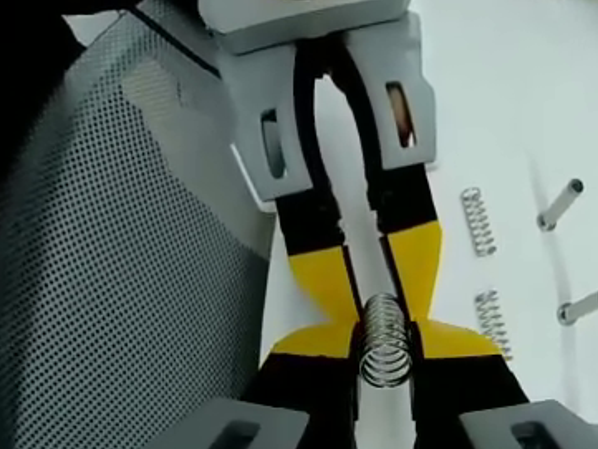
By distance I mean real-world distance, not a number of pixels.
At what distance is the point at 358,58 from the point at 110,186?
0.166m

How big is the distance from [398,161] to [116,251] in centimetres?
17.4

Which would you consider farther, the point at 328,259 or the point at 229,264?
the point at 229,264

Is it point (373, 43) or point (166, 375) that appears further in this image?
point (166, 375)

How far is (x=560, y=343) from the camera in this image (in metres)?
0.185

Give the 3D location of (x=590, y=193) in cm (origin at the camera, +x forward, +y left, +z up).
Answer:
(22.2, -24.4, 1.8)

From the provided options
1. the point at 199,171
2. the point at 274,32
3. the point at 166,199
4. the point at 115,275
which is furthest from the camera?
the point at 199,171

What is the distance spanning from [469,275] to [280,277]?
0.448 feet

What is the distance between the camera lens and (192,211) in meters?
0.249

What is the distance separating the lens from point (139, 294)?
20.9 centimetres

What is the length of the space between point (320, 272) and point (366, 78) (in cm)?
7.5

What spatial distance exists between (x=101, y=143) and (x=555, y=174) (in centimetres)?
34.4

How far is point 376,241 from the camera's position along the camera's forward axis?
0.255 metres

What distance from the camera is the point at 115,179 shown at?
201 mm

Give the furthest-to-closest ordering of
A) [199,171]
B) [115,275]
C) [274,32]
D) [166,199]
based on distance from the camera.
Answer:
[199,171]
[166,199]
[115,275]
[274,32]

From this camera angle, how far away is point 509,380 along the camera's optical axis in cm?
6.6

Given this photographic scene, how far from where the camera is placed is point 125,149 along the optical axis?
0.204m

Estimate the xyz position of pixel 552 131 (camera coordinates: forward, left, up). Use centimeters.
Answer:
(25.5, -23.2, 8.1)

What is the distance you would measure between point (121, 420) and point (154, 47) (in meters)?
0.242

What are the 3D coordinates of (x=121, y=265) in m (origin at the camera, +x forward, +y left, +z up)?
(0.201, 0.113, -0.029)

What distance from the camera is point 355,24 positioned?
0.115 meters

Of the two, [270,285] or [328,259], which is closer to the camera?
[328,259]

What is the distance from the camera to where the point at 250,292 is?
290 mm
